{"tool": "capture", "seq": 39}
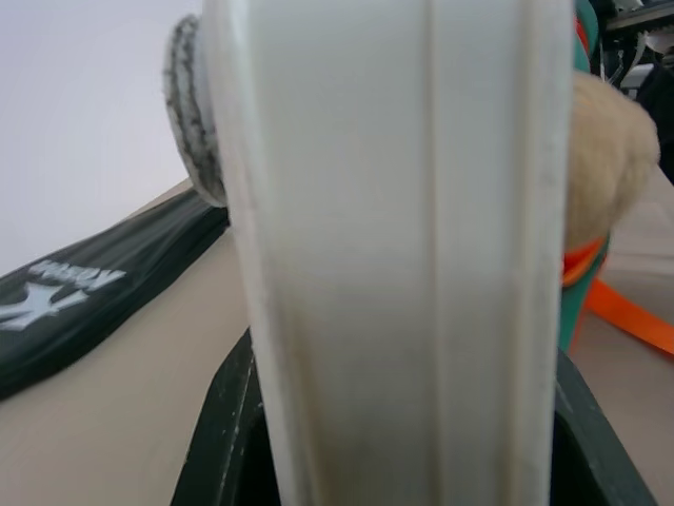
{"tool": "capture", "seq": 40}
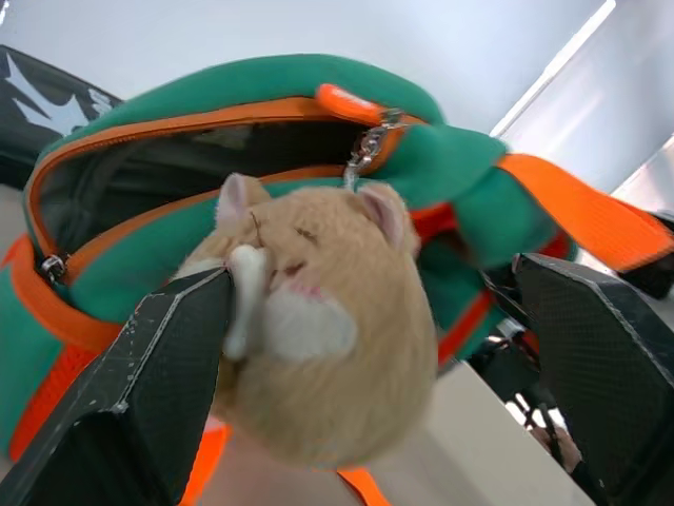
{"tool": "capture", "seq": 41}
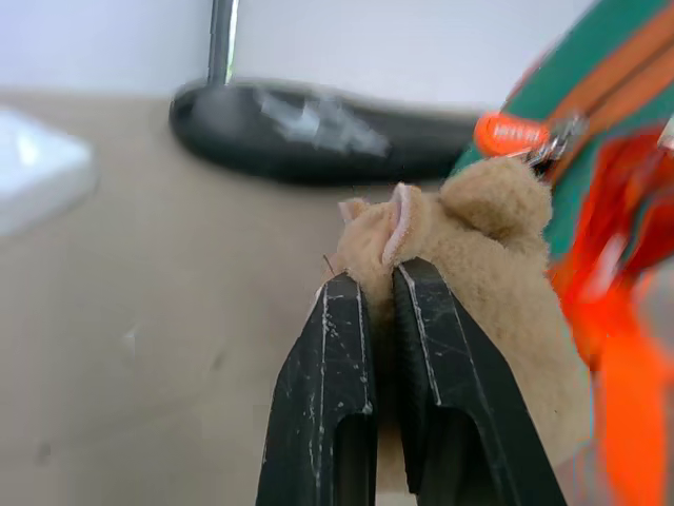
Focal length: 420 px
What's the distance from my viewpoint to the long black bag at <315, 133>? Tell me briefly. About 50.2 centimetres from the camera.
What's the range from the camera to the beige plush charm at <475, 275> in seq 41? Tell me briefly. Depth: 10.1 centimetres.
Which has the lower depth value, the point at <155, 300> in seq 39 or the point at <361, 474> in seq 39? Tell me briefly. Looks like the point at <361, 474> in seq 39.
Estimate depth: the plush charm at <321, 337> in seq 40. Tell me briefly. About 9.5 centimetres from the camera.
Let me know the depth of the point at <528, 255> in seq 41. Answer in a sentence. It's roughly 11.2 centimetres from the lens.
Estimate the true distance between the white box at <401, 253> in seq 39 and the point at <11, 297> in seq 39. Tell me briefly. Around 59.2 centimetres.
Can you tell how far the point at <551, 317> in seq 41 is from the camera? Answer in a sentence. I'd say 10.8 centimetres.
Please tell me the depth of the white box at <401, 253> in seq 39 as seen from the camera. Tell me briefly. Looks like 5.8 centimetres.
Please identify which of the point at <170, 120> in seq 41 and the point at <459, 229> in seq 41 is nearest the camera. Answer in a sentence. That would be the point at <459, 229> in seq 41.
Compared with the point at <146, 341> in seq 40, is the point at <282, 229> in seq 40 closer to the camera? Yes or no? no
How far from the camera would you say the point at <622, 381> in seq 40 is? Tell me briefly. 6.5 centimetres, roughly.
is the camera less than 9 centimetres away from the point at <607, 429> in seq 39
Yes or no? yes
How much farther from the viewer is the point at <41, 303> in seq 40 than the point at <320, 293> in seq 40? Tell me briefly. Around 4.9 centimetres, I think.
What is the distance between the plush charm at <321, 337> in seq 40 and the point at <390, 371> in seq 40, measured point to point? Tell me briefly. Close to 1.9 centimetres.
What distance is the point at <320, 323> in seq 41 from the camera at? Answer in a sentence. The point at <320, 323> in seq 41 sits about 7.1 centimetres away.
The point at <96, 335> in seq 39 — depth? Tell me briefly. Somewhere near 43.3 centimetres.
